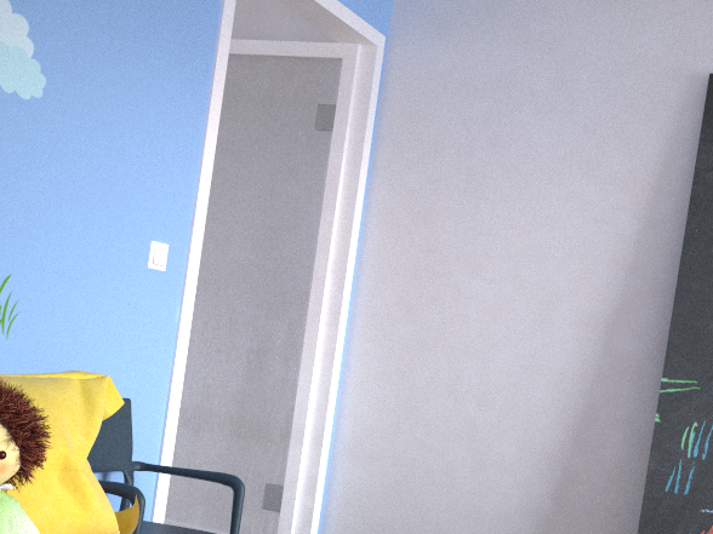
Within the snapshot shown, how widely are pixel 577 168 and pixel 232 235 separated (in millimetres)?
1412

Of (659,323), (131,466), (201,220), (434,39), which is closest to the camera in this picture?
(131,466)

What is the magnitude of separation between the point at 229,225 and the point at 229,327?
0.41 meters

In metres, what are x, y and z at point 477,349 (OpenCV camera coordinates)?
(0.45, 0.31, 3.99)

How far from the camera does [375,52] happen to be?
168 inches

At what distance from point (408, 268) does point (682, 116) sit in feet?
3.82

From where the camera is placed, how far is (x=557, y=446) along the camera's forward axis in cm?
380

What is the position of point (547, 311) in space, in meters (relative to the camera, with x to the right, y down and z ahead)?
(0.70, 0.16, 3.88)

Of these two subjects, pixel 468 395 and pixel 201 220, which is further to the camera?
pixel 468 395

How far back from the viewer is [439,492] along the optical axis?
3.98 meters

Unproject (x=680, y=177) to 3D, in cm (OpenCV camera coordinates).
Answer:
(114, -32, 372)

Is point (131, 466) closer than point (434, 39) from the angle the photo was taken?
Yes

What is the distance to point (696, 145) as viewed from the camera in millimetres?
3713

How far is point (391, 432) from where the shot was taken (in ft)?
13.5

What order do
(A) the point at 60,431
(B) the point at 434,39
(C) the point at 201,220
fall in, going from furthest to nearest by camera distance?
(B) the point at 434,39
(C) the point at 201,220
(A) the point at 60,431

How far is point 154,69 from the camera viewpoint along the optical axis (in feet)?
10.3

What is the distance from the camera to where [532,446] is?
3840mm

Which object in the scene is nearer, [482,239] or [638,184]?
[638,184]

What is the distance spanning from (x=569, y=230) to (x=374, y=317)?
0.85 metres

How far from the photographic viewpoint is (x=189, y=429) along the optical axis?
437 cm

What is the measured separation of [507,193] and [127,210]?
1523mm

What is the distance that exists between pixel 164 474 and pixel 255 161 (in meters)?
1.53

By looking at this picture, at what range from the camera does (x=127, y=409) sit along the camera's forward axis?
3060 millimetres
